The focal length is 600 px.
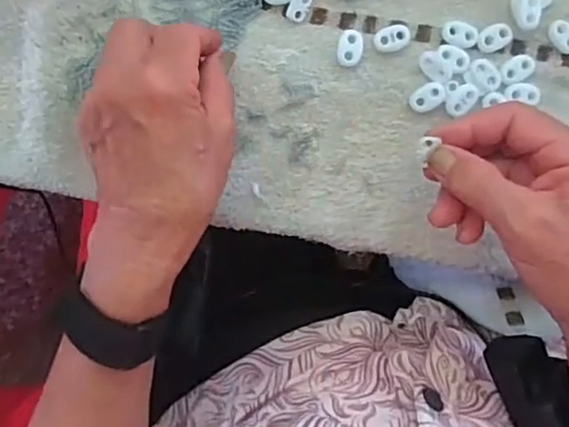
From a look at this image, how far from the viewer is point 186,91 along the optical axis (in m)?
0.275

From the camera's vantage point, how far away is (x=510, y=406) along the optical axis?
371mm

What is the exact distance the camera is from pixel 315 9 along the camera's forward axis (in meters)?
0.358

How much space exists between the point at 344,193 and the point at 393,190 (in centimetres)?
3.1

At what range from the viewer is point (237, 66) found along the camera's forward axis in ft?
1.174

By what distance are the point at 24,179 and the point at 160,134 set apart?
0.136m

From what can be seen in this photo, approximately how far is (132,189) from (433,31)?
20.9 cm

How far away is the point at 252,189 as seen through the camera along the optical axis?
370 mm

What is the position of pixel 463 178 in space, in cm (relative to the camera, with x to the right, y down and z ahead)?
(9.0, -2.0, 30.3)

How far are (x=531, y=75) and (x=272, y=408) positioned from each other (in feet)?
0.843

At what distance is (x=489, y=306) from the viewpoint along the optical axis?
0.437 m

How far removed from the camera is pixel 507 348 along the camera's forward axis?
1.182ft

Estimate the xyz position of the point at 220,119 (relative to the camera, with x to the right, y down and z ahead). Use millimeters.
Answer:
(-33, -50, 305)

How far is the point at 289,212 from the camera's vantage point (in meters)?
0.378

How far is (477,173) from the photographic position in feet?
0.991

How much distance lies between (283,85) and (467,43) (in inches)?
4.64

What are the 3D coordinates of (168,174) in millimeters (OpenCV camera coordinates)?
(-53, -19, 275)

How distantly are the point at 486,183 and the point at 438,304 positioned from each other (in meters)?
0.174
